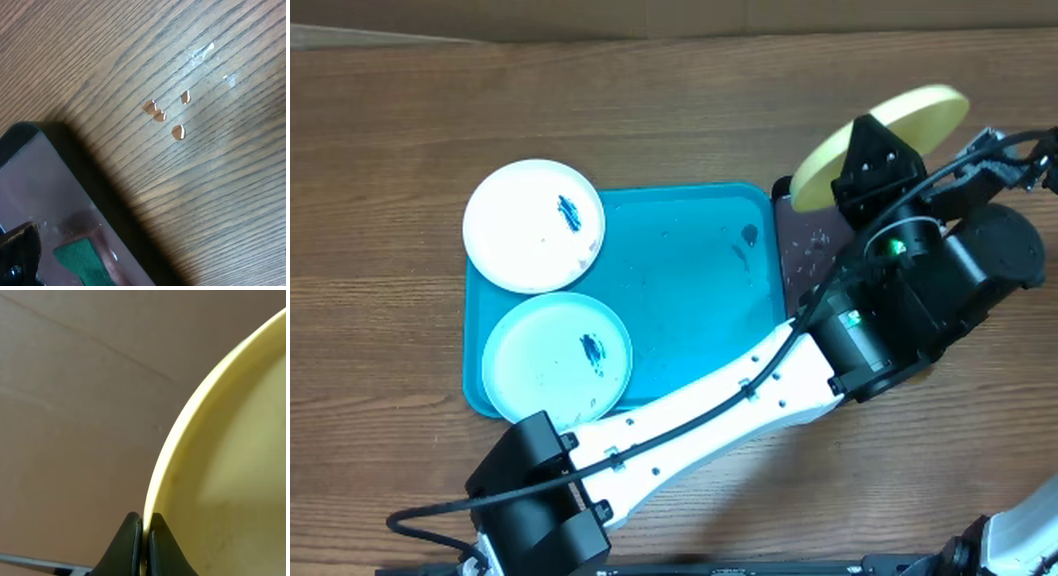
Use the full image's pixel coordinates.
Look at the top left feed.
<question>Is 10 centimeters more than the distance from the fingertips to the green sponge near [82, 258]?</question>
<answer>no</answer>
